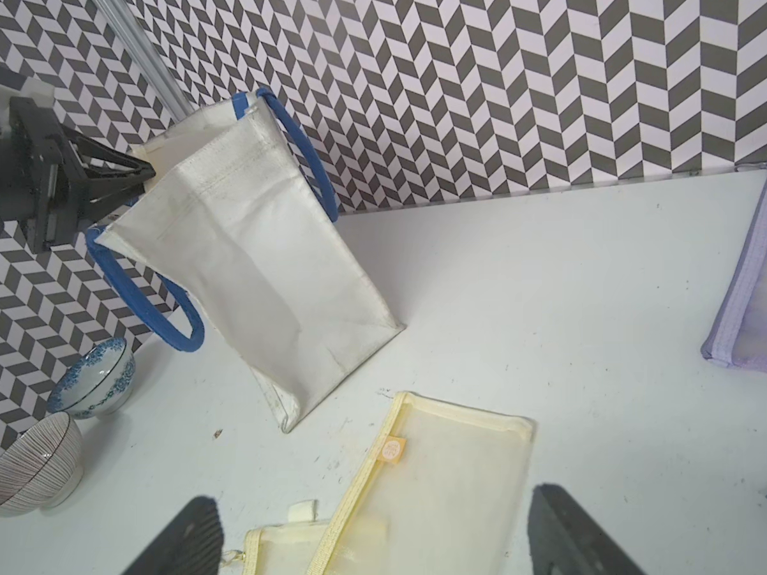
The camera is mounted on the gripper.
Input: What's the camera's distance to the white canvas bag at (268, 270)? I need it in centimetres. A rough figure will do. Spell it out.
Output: thirty-seven centimetres
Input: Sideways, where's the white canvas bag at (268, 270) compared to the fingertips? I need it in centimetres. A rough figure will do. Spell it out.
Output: seven centimetres to the left
